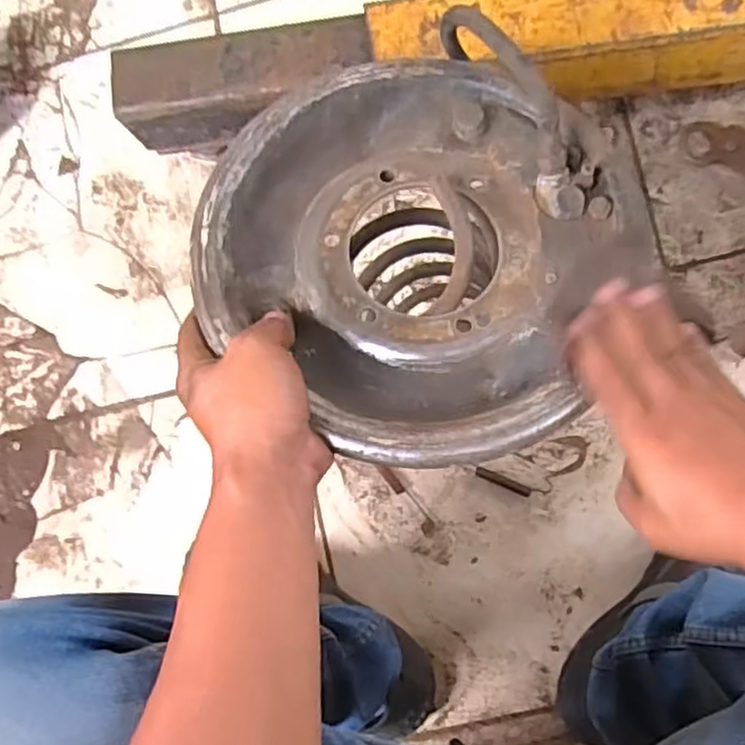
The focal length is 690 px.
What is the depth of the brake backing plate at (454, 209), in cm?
41.4
